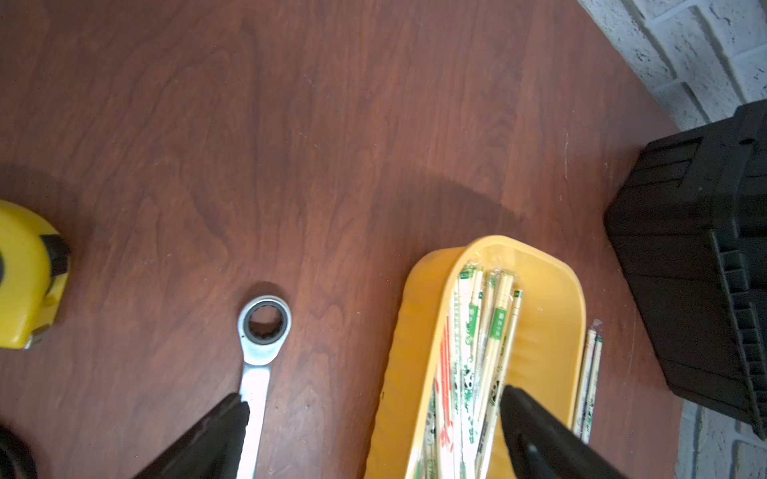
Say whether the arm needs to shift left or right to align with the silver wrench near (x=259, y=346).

That's left.

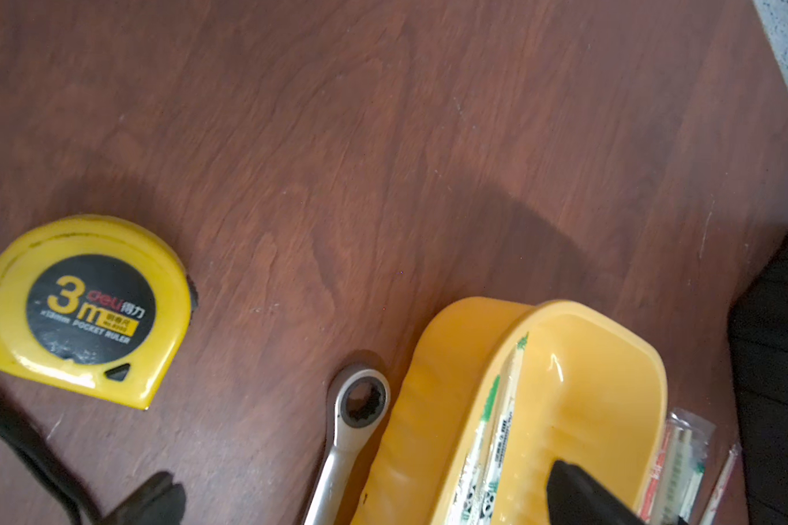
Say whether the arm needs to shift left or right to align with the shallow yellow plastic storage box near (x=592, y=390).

That's right.

